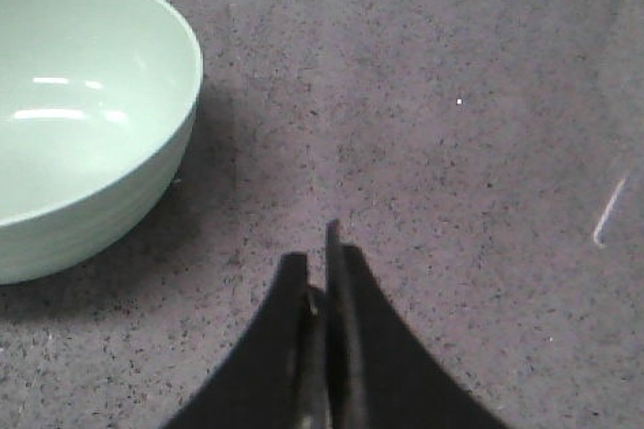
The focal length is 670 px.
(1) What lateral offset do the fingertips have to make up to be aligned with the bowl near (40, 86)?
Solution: It comes to 6.7in to the left.
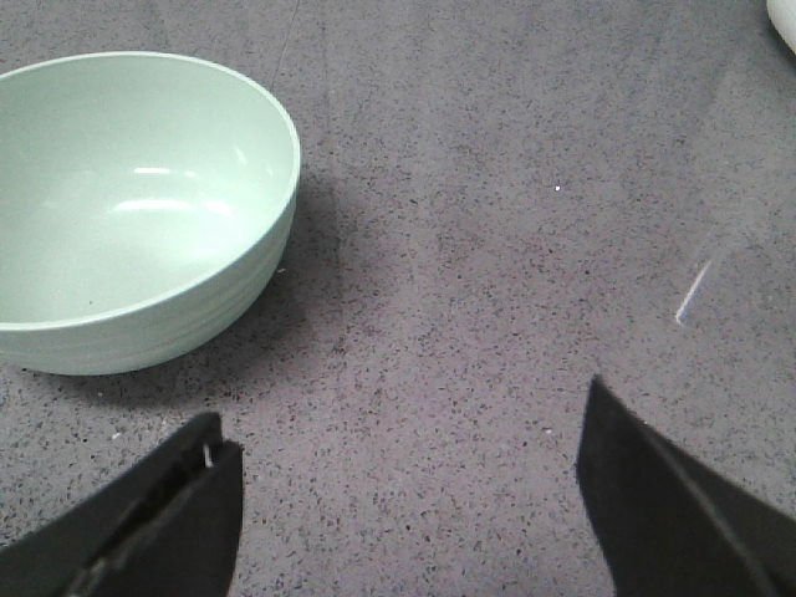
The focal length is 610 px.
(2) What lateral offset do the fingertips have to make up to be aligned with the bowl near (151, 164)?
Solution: It comes to 6.1in to the left.
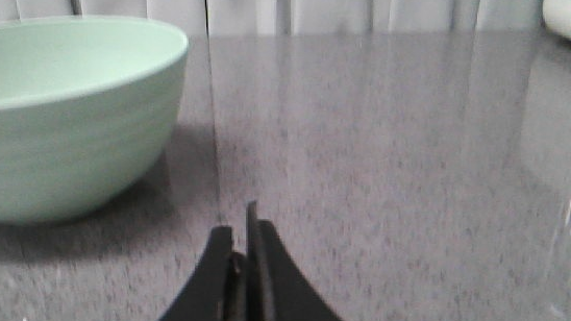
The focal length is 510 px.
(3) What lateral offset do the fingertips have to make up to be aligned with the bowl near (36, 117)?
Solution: It comes to 3.7in to the left.
